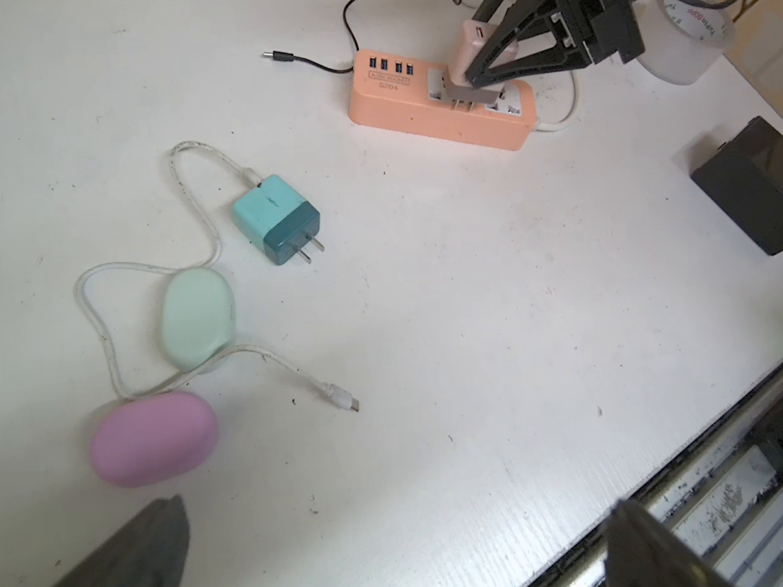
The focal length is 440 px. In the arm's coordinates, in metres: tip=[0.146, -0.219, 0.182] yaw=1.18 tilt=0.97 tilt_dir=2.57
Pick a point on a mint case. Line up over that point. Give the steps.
Mint case: at (197, 317)
Going straight down, the gripper lands at: (318, 519)
Error right in the picture: about -0.080 m
Error up in the picture: about 0.100 m
Picture right, in the arm's axes = (cos(yaw), sin(yaw)) = (cos(1.18), sin(1.18)) = (0.381, 0.925)
Picture up, in the arm's axes = (-sin(yaw), cos(yaw)) = (-0.925, 0.381)
Move = error right * picture right + error up * picture up = -0.080 * (0.381, 0.925) + 0.100 * (-0.925, 0.381) = (-0.123, -0.036) m
Goal = tip + move = (0.146, -0.219) + (-0.123, -0.036) = (0.023, -0.255) m
Distance to move = sqrt((-0.123)^2 + (-0.036)^2) = 0.128 m
Lined up to begin with (within 0.02 m)? 0.128 >= 0.02, so no
